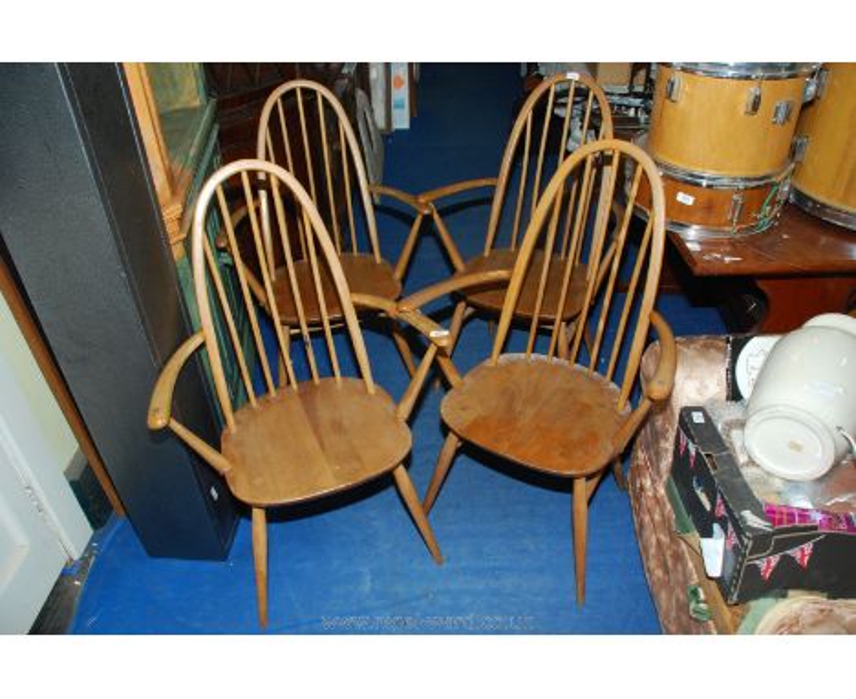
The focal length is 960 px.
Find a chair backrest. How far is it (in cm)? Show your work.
Location: (266, 286)
Edges: (240, 161), (295, 390)
Size in the image = sqrt((295 - 240)^2 + (390 - 161)^2) = 236 px
True size: about 59.2 cm
Depth = focal length * true size / size in the image = 960 * 59.2 / 236 = 240.8 cm
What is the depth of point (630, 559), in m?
2.41
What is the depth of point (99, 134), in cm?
179.4
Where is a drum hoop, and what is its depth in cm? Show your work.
Location: (747, 70)
Edges: (663, 64), (814, 70)
Size in the image = sqrt((814 - 663)^2 + (70 - 64)^2) = 151 px
True size: about 36.5 cm
Depth = focal length * true size / size in the image = 960 * 36.5 / 151 = 232.1 cm
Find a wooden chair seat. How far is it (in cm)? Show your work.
Location: (313, 441)
Edges: (229, 462), (401, 419)
Size in the image = sqrt((401 - 229)^2 + (462 - 419)^2) = 177 px
True size: about 40.2 cm
Depth = focal length * true size / size in the image = 960 * 40.2 / 177 = 218.0 cm
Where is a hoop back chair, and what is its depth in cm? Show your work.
Location: (313, 381)
Edges: (244, 161), (266, 623)
Size in the image = sqrt((266 - 244)^2 + (623 - 161)^2) = 463 px
True size: about 106.4 cm
Depth = focal length * true size / size in the image = 960 * 106.4 / 463 = 220.6 cm
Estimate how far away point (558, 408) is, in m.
2.25
